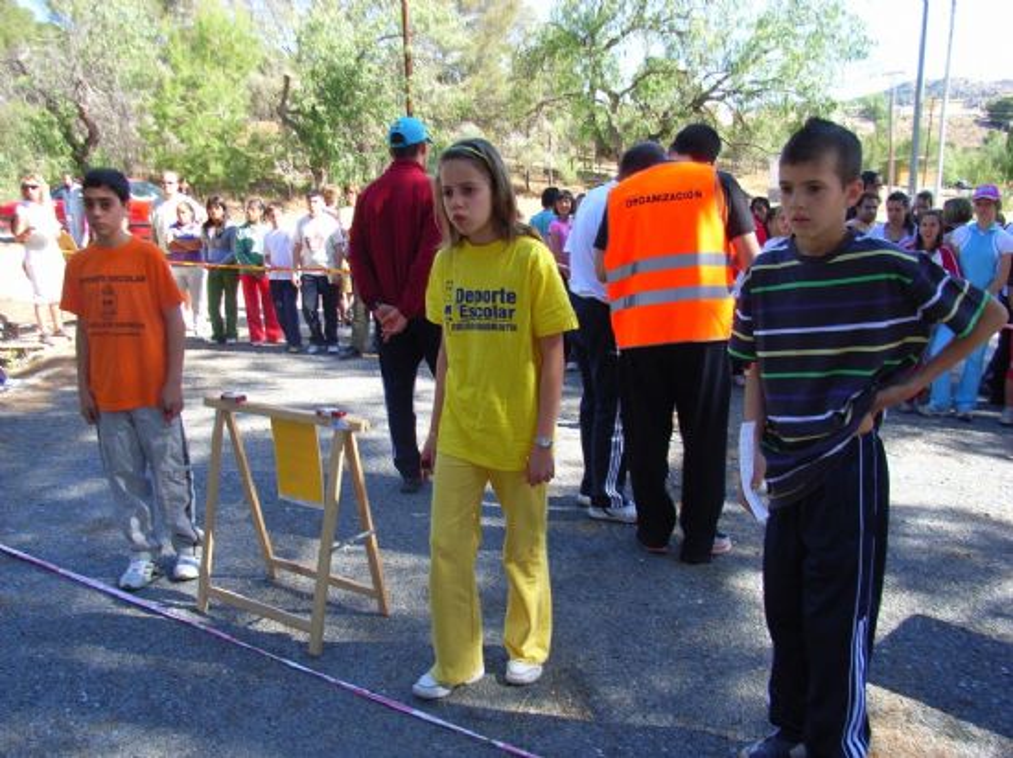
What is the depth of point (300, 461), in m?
3.71
